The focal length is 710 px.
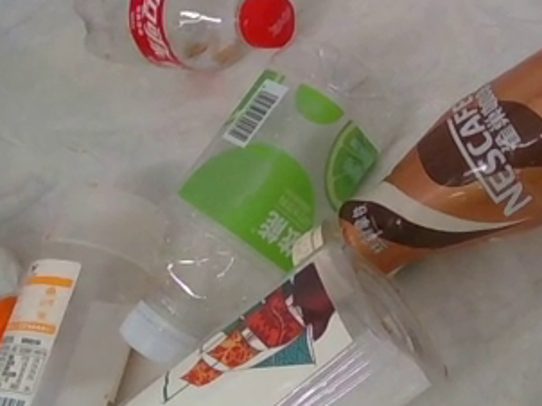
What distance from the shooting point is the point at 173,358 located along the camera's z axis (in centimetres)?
31.3

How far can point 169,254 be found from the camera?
1.034 ft

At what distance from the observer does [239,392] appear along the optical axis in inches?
9.45

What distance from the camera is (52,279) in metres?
0.34

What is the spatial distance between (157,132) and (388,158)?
0.17m

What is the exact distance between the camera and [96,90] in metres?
0.52

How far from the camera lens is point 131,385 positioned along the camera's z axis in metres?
0.36

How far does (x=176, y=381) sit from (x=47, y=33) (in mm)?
426

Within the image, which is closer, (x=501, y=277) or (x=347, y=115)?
(x=501, y=277)

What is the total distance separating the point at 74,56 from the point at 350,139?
0.32 m

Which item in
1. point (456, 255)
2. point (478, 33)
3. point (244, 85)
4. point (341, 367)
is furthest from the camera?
point (244, 85)

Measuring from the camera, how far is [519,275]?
274 mm

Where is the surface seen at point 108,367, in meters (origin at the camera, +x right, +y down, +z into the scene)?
(-0.075, 0.077, 0.340)

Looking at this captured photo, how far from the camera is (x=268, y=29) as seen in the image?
15.16 inches

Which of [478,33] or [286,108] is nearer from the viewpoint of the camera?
[286,108]

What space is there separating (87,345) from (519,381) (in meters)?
0.19

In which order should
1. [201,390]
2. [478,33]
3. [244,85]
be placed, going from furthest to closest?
[244,85] → [478,33] → [201,390]

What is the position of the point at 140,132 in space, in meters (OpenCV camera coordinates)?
(-0.082, -0.046, 0.462)

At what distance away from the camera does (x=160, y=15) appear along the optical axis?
40.8 centimetres

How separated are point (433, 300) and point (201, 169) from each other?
11.7 cm

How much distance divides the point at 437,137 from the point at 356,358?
9.1 cm

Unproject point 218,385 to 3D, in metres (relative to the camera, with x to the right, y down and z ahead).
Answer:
(-0.018, 0.062, 0.246)
